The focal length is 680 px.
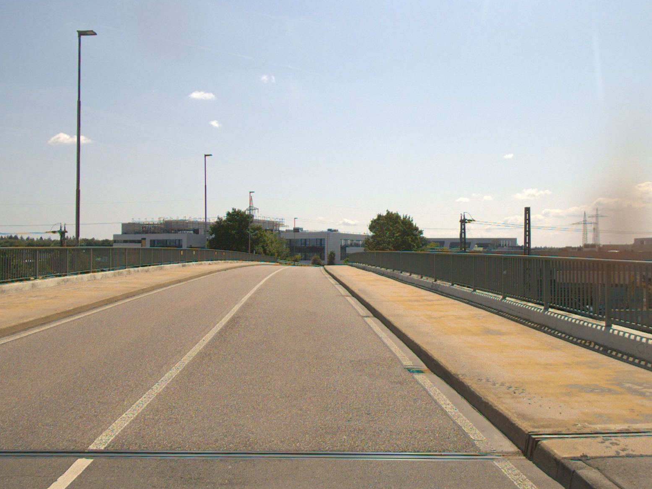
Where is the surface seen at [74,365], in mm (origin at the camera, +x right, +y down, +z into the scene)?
(-3141, 1439, 8523)

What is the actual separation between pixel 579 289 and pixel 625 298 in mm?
1601

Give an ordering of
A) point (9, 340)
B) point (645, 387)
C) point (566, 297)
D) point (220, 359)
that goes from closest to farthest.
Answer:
1. point (645, 387)
2. point (220, 359)
3. point (9, 340)
4. point (566, 297)

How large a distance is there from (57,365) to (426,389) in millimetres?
4545

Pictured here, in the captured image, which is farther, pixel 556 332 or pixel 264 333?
pixel 264 333

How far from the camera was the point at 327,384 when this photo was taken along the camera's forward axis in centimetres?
750

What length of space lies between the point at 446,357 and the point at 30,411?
190 inches

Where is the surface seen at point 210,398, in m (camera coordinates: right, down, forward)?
(-1.15, 1.46, 6.77)

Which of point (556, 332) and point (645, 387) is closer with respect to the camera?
point (645, 387)

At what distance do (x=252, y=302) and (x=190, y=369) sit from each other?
30.9 feet

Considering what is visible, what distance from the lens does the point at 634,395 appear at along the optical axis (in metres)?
6.30

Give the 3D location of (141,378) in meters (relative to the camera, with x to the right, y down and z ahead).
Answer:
(-2.10, 1.44, 7.74)

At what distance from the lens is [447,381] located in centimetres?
771

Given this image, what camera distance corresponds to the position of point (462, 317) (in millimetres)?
13145

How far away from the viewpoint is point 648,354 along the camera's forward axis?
27.3 ft

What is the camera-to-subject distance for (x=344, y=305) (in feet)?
56.5

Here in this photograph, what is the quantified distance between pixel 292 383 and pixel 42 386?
2.64 meters

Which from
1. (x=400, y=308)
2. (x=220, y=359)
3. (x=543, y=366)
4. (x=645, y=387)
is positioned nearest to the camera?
(x=645, y=387)

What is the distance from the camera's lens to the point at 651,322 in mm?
8550

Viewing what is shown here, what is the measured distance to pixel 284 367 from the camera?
858 centimetres

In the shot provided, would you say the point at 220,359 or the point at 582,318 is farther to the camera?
the point at 582,318

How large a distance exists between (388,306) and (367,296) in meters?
3.03

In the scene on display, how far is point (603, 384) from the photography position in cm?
679
